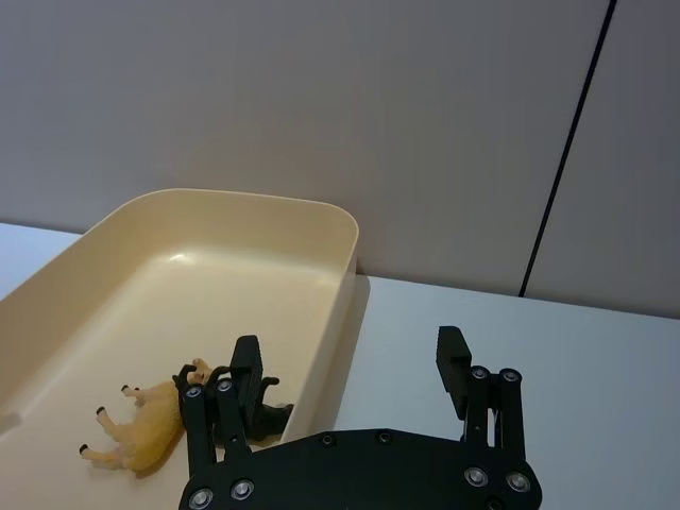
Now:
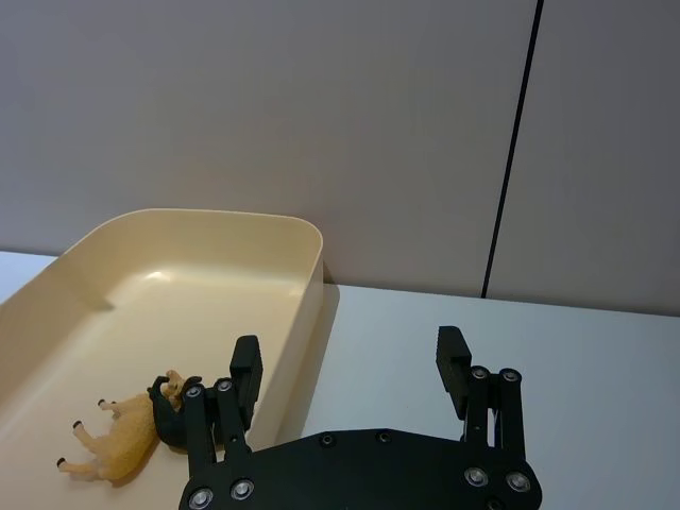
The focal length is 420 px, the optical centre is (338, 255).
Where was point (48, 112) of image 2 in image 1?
[75, 83]
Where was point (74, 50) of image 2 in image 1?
[106, 17]
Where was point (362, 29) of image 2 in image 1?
[419, 1]
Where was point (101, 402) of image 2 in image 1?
[124, 388]
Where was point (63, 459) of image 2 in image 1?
[85, 446]
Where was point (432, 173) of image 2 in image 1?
[481, 163]
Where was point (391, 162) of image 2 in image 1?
[437, 148]
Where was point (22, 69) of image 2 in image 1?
[51, 37]
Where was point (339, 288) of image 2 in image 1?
[369, 280]
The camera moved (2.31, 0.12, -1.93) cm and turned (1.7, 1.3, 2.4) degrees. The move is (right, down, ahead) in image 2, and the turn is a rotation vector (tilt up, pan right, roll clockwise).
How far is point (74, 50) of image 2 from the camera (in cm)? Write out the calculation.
Match in image 1: (106, 17)
Lens distortion: small
Without the rotation = (106, 17) rotated by (-1.7, -1.3, -2.4) degrees = (88, 40)
Shift in x = 88 − 74 = 14 px
Pixels from centre = 88 − 338 = -250 px
Depth = (focal length × move right − pixels from centre × move ahead) ÷ shift = (420 × 2.31 − (-250) × (-1.93)) ÷ 14 = (970.2 − 482.5) ÷ 14 = 487.7 ÷ 14 = 34.8 cm
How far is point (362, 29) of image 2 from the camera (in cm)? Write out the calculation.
Match in image 1: (419, 1)
Lens distortion: small
Without the rotation = (419, 1) rotated by (-1.7, -1.3, -2.4) degrees = (398, 16)
Shift in x = 398 − 362 = 36 px
Pixels from centre = 398 − 338 = 60 px
Depth = (focal length × move right − pixels from centre × move ahead) ÷ shift = (420 × 2.31 − 60 × (-1.93)) ÷ 36 = (970.2 − (-115.8)) ÷ 36 = 1086 ÷ 36 = 30.2 cm
